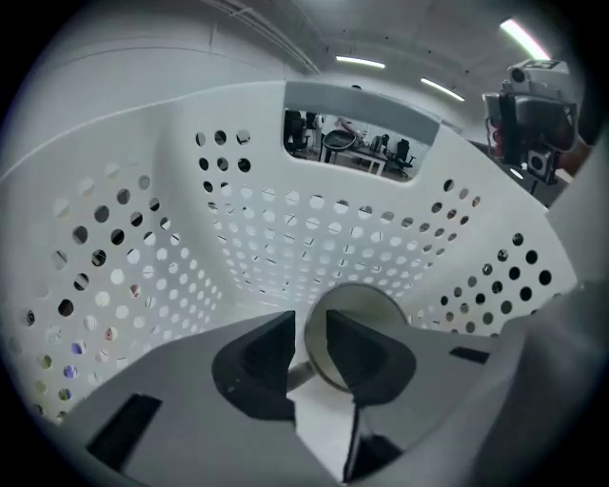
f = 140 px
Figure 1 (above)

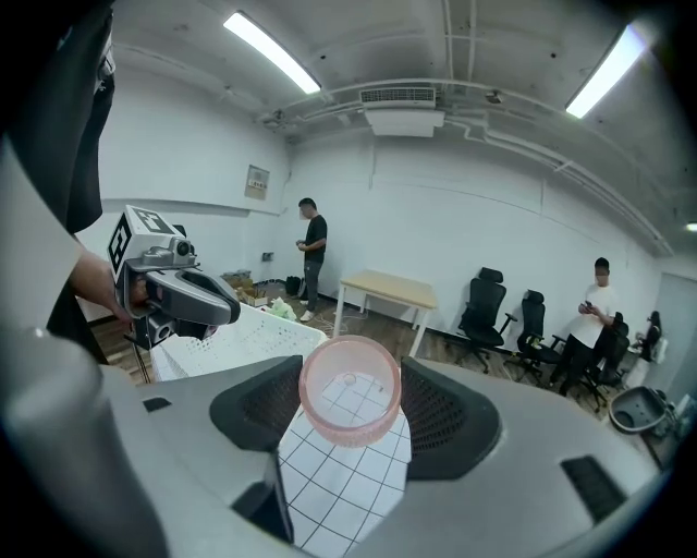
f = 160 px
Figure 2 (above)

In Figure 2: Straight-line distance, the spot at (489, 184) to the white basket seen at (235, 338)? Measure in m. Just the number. 3.07
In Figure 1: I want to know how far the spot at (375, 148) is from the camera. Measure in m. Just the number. 1.69
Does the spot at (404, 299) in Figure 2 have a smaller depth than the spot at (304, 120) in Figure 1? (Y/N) Y.
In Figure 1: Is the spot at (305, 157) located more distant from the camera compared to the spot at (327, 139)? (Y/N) Y.
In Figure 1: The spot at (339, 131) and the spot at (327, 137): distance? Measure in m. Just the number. 0.20
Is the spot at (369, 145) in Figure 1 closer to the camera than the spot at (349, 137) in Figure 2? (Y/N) Y.
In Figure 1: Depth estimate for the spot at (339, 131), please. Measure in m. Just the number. 1.45
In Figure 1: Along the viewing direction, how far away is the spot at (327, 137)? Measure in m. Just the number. 1.41
